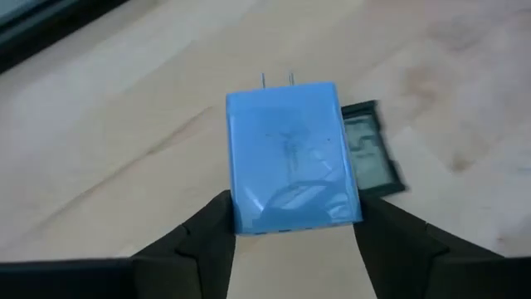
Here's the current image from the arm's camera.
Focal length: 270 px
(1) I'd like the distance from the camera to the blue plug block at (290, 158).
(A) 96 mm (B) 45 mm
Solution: A
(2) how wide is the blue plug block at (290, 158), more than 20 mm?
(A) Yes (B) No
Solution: A
